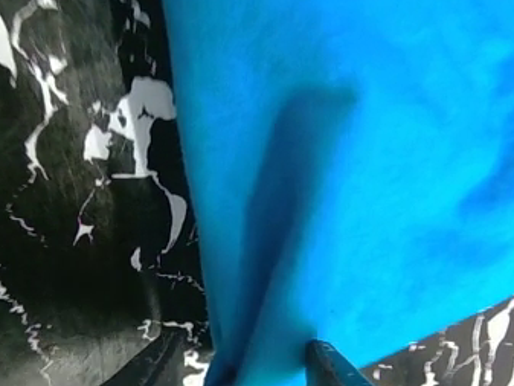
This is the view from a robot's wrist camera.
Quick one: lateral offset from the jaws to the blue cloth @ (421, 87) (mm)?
right: 46 millimetres

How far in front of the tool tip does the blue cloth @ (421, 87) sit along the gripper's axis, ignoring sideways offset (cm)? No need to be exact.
6 centimetres

